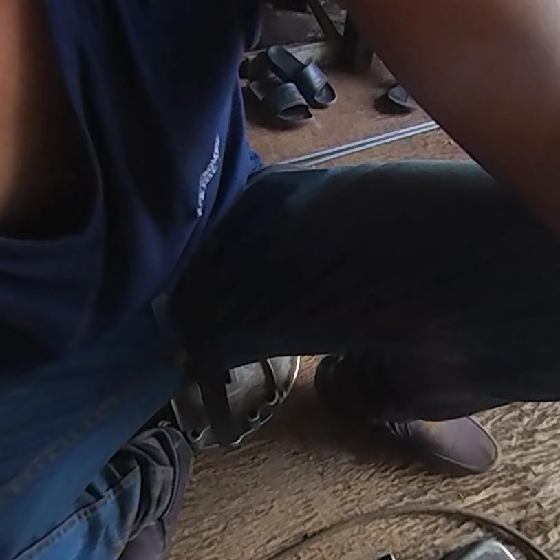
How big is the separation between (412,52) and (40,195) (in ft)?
0.678

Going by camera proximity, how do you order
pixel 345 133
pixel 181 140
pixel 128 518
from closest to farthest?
pixel 181 140, pixel 128 518, pixel 345 133

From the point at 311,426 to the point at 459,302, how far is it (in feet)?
1.278

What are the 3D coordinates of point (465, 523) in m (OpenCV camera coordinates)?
(0.243, 0.320, 0.583)

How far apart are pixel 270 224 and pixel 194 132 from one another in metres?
0.171

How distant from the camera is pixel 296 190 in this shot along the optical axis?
403 millimetres

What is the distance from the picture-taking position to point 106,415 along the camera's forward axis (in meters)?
0.345

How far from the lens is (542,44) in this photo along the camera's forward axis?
18.7cm

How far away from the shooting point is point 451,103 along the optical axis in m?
0.227

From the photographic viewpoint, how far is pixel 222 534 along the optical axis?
569 millimetres

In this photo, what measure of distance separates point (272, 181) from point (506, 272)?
0.214 metres

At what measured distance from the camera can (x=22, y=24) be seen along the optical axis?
176 millimetres

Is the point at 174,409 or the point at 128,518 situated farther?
the point at 174,409

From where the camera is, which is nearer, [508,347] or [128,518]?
[508,347]

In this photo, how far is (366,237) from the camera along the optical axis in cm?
38.0

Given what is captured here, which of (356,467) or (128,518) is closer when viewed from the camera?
(128,518)

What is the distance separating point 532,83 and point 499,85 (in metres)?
0.014

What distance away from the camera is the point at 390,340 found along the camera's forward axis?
39.0cm

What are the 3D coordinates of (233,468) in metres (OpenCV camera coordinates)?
(-0.065, 0.262, 0.619)

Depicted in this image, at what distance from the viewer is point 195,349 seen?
382 millimetres

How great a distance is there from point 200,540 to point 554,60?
60.4cm

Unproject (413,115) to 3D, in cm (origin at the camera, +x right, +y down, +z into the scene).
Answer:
(37.2, -45.8, 123.7)

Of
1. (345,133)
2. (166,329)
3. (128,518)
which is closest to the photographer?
(166,329)
